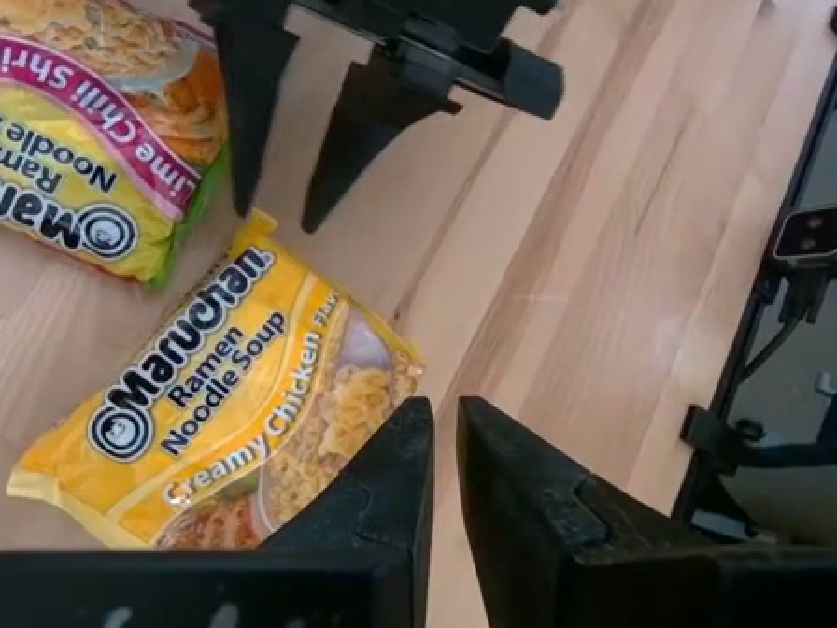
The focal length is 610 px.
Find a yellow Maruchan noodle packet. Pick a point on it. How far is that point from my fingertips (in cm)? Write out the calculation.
Where the fingertips would meet: pixel (447, 429), depth: about 11.0 cm
Yellow Maruchan noodle packet: pixel (202, 449), depth: about 23.2 cm
Ahead = object depth - fingertip depth = 23.2 - 11.0 = 12.2 cm
Right of the fingertips: about -8.3 cm
Down from the fingertips: about 2.9 cm
Total distance = sqrt(ahead^2 + right^2 + down^2) = sqrt(12.2^2 + (-8.3)^2 + 2.9^2) = 15.0 cm
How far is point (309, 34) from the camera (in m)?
0.294
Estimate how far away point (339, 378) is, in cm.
26.0
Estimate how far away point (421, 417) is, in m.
0.094
